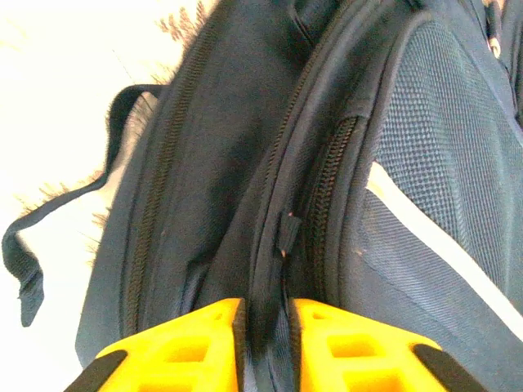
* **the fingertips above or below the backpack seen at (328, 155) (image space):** below
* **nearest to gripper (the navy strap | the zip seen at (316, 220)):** the zip
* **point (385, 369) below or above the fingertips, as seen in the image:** below
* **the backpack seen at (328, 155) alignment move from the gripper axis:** right 2 centimetres; up 4 centimetres
